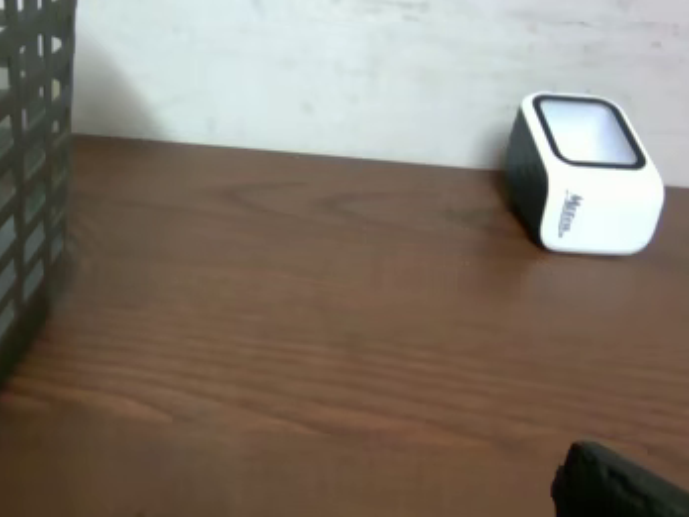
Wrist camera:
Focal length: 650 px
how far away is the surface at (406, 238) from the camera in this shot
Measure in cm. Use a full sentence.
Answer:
The distance from the camera to the surface at (406, 238) is 50 cm.
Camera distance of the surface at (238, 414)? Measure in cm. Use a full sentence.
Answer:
The surface at (238, 414) appears at a camera distance of 32 cm.
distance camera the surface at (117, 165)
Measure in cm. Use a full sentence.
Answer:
The estimated depth of the surface at (117, 165) from the camera is 54 cm.
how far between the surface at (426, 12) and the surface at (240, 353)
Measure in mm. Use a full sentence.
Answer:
distance from the surface at (426, 12) to the surface at (240, 353) is roughly 352 mm
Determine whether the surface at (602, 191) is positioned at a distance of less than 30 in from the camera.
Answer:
Yes.
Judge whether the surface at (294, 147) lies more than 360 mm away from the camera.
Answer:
Yes.
